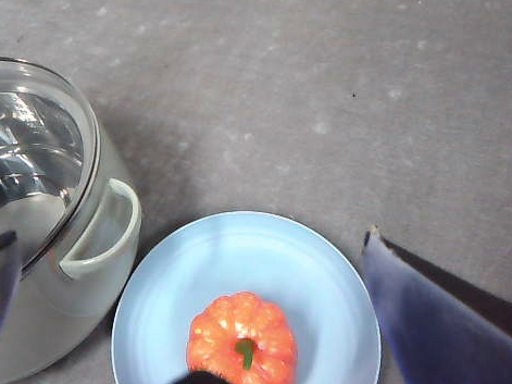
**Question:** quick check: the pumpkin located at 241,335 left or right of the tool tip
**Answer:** right

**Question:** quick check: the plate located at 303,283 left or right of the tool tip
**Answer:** right

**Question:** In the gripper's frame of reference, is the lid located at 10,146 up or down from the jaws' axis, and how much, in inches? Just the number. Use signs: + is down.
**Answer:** 3.6

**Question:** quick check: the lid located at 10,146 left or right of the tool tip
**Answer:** left

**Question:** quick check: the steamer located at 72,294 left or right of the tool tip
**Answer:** left

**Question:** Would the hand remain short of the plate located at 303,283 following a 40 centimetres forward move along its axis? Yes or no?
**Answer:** no

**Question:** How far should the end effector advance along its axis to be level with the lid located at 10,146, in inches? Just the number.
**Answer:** 12.3

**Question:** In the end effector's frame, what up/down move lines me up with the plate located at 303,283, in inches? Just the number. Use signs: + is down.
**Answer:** 6.9

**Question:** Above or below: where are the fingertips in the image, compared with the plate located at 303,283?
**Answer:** above

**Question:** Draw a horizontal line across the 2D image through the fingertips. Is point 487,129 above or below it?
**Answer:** above

